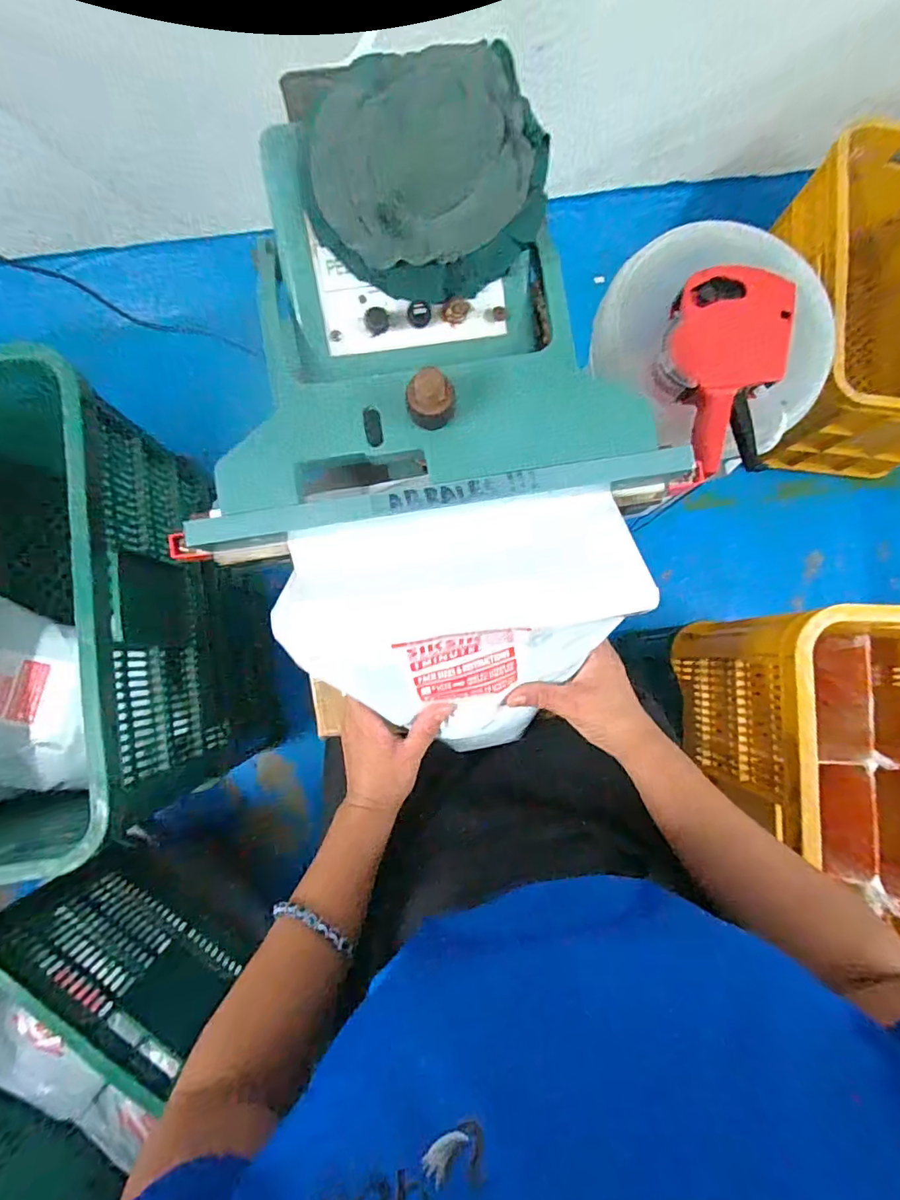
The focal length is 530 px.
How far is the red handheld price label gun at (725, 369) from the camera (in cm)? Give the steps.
Edge pixels: (732, 264), (701, 484)
Physical span ≈ 23.3 cm
Span in pixels = sqrt((732 - 701)^2 + (484 - 264)^2) = 222 px
Distance = focal length * physical span / span in pixels = 530 * 23.3 / 222 = 55.6 cm
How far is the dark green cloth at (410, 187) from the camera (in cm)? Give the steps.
Edge pixels: (431, 46), (431, 303)
Physical span ≈ 17.3 cm
Span in pixels = 303 - 46 = 257 px
Distance = focal length * physical span / span in pixels = 530 * 17.3 / 257 = 35.7 cm
